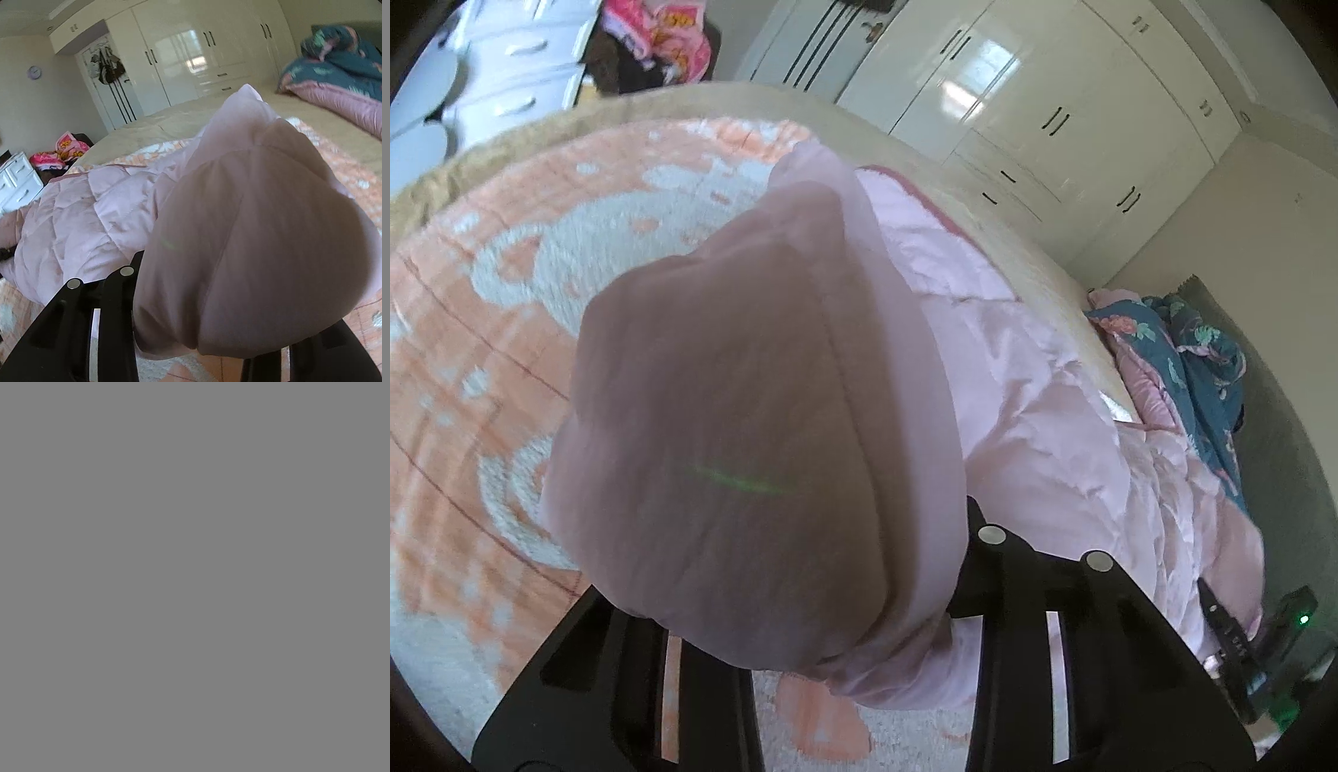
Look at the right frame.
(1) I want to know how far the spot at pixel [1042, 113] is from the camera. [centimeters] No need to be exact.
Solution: approx. 166 cm
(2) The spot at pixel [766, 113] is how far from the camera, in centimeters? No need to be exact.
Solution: approx. 59 cm
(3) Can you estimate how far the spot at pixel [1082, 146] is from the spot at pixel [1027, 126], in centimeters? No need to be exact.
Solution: approx. 41 cm
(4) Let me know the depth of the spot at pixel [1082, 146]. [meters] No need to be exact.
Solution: approx. 1.74 m
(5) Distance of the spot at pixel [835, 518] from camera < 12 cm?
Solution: yep
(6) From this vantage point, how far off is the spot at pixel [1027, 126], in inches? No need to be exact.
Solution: approx. 69 in
